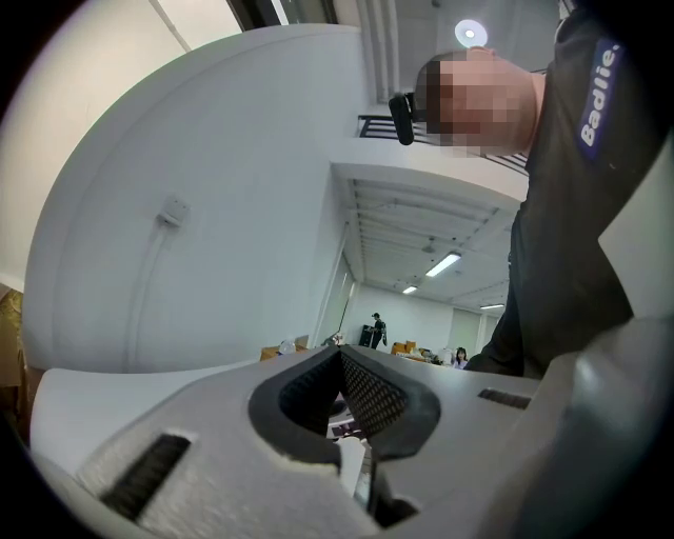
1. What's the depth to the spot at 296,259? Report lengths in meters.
1.199m.
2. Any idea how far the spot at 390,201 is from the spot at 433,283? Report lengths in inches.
113.8in.
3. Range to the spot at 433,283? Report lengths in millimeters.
3746mm.
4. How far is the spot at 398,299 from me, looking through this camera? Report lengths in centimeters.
459.8cm.
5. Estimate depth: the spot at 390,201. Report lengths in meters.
1.864m.
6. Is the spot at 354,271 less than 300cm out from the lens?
Nope.
